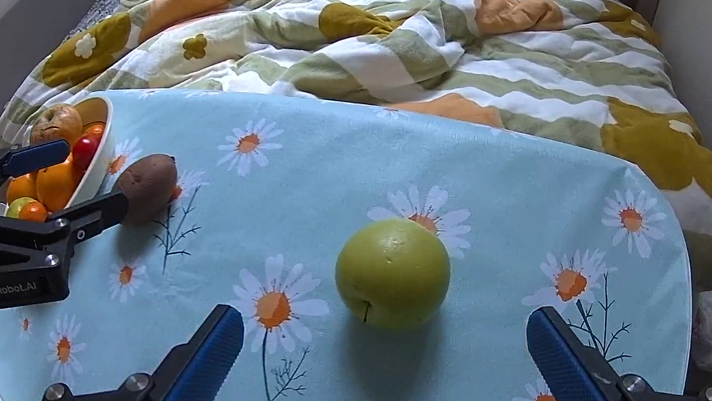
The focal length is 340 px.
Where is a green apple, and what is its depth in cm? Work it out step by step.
Location: (392, 269)
Opposite edges: (335, 273), (449, 273)
Apparent size = 449 - 335 = 114 px
Real size ≈ 5.2 cm
Depth = focal length · real size / apparent size = 340 · 5.2 / 114 = 15.5 cm
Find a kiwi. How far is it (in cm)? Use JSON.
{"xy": [148, 181], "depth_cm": 19.8}
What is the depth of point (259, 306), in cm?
18.4
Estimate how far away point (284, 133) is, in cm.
24.6
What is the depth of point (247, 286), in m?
0.190
